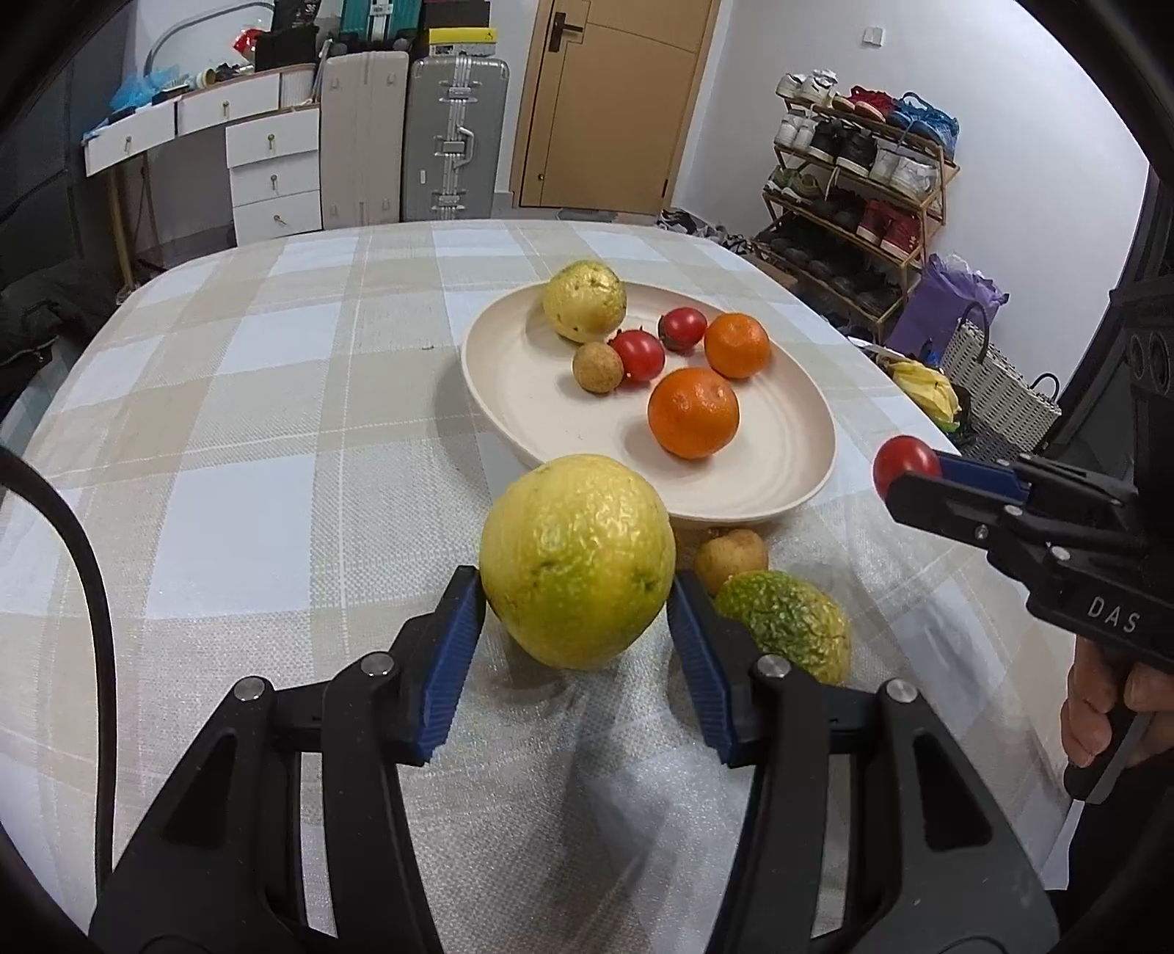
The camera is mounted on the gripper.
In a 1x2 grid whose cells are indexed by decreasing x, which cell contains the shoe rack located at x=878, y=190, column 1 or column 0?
Column 0

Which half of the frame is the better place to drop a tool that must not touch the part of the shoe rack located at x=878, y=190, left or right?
Left

